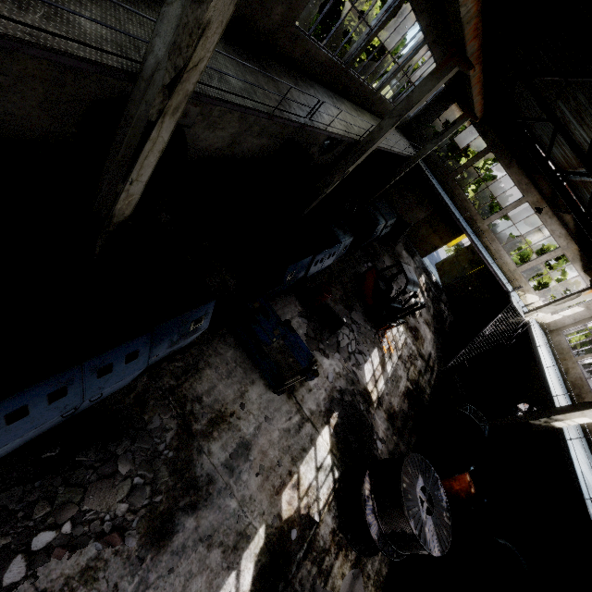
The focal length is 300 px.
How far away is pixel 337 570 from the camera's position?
22.5 feet

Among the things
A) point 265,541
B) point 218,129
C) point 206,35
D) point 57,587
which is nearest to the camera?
point 206,35

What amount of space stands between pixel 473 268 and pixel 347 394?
60.9 feet

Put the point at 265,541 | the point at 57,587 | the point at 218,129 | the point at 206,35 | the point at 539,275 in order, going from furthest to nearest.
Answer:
the point at 539,275, the point at 218,129, the point at 265,541, the point at 57,587, the point at 206,35

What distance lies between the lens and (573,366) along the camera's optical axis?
16781 mm

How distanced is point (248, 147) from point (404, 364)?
11645 millimetres

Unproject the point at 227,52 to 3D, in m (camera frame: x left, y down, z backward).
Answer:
(1.51, -5.34, -6.48)

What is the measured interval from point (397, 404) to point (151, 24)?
12.9 meters

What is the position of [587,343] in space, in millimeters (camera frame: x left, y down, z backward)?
(-37620, 6141, -38156)

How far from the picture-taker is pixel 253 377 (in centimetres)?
786

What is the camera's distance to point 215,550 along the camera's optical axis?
5.48 meters

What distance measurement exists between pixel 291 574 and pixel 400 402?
293 inches

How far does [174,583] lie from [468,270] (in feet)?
81.5

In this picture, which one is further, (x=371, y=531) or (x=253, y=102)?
(x=371, y=531)

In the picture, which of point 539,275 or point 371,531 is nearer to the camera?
point 371,531

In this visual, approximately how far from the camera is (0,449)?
366cm

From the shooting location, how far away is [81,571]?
429 cm

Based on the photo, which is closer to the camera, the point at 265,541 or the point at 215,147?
the point at 265,541

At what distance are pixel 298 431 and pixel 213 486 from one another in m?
2.67

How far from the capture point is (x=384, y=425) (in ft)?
34.7

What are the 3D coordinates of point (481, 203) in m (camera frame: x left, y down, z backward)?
(-24.75, -12.41, -39.50)

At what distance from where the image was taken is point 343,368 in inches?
417

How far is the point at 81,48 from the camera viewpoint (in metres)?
3.51
